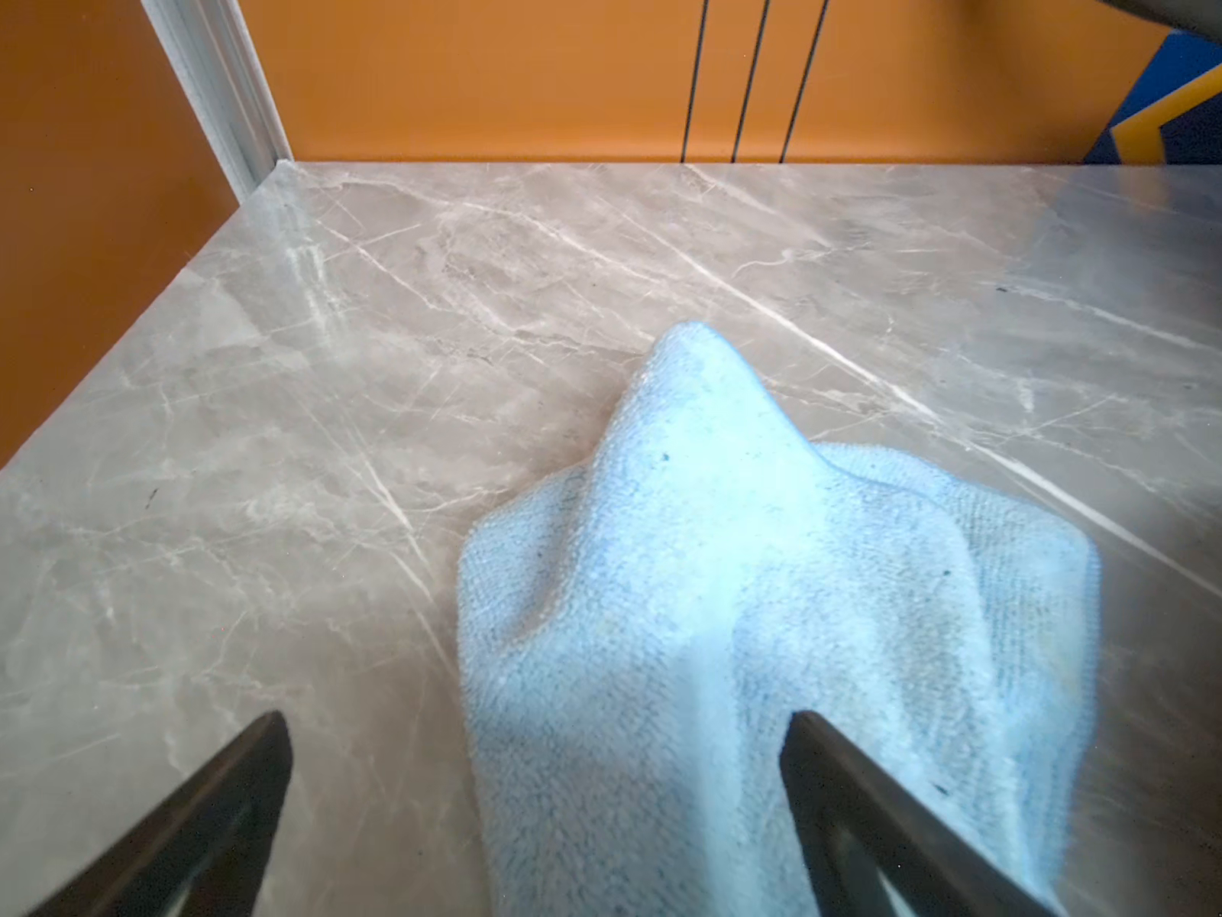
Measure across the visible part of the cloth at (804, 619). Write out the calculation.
True span ~ 19.2 cm
Edges: (457, 619), (1101, 619)
Span in the image = 1101 - 457 = 644 px
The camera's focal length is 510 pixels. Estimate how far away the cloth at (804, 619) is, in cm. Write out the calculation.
Distance = focal length * true span / span in the image = 510 * 19.2 / 644 = 15.2 cm
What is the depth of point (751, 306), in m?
0.258
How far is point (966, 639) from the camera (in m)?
0.138
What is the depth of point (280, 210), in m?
0.344
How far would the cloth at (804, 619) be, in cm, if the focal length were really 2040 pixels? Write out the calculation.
Distance = focal length * true span / span in the image = 2040 * 19.2 / 644 = 60.8 cm
